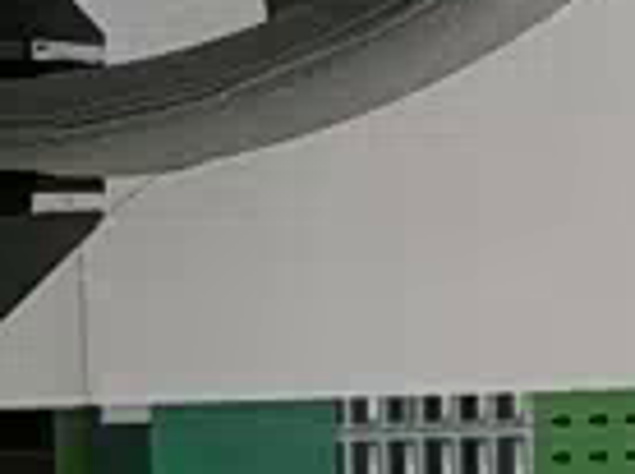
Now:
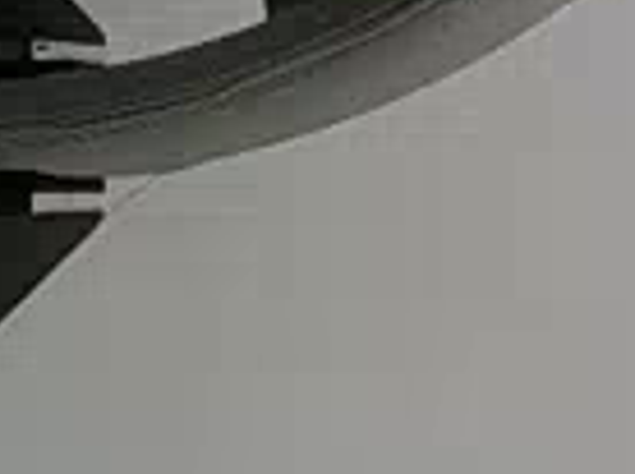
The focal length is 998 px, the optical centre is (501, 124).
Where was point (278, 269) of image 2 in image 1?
out of view
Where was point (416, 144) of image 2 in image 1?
out of view
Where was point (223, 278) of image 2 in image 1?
[602, 133]
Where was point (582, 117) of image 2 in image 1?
out of view
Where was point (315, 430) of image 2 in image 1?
out of view
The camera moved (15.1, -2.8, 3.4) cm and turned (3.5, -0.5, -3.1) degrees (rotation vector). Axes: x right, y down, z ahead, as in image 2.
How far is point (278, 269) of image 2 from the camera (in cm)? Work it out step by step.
Same point in image 1: out of view, so can't triangulate
Depth by eye ≈ 37.9 cm
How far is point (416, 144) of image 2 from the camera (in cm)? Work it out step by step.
Same point in image 1: out of view, so can't triangulate
Depth by eye ≈ 38.1 cm
